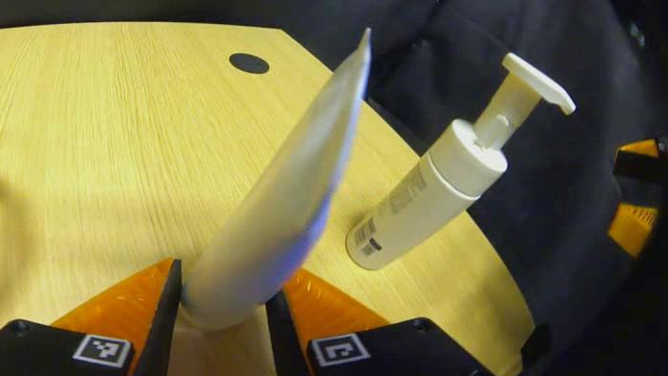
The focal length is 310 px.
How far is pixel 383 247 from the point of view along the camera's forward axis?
0.703 feet

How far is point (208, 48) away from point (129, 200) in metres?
0.244

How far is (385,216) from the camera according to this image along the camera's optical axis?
206 mm

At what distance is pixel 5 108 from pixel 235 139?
0.204 metres

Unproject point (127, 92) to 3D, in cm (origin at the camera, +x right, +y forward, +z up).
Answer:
(-17.2, 20.1, 8.9)

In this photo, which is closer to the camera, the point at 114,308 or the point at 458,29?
the point at 114,308

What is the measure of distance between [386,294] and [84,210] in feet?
0.743

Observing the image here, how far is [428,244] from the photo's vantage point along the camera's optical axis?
0.290m

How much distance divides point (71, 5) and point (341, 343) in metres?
0.428

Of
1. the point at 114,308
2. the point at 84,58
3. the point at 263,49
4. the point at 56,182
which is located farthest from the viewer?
the point at 263,49

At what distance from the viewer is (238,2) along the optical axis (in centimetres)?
33.8

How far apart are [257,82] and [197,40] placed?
0.105 m

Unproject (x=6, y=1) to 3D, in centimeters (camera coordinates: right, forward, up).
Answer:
(-34.6, 11.8, 22.8)

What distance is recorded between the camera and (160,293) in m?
0.103

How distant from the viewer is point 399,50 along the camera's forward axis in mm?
624

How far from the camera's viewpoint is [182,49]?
0.899ft

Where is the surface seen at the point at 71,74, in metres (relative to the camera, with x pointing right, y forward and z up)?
(-0.227, 0.175, 0.109)

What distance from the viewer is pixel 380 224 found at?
0.210 m

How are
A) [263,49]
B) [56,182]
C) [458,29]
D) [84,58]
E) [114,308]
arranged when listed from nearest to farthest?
[114,308], [56,182], [84,58], [263,49], [458,29]

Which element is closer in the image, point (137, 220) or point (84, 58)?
point (137, 220)

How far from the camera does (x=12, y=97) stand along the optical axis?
13.0 centimetres

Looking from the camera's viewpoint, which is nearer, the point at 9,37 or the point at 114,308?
the point at 114,308

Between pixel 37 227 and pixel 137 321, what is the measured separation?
10.9 centimetres
